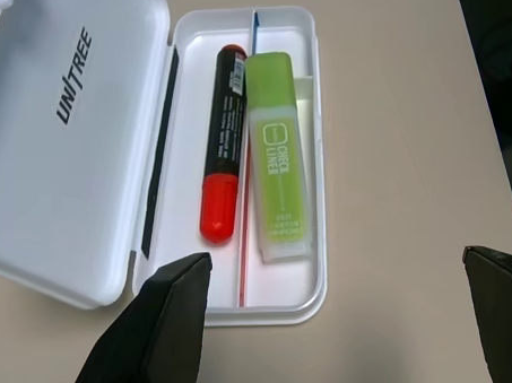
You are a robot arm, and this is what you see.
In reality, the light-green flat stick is 25 mm wide.
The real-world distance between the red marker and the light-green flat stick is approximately 30 mm.
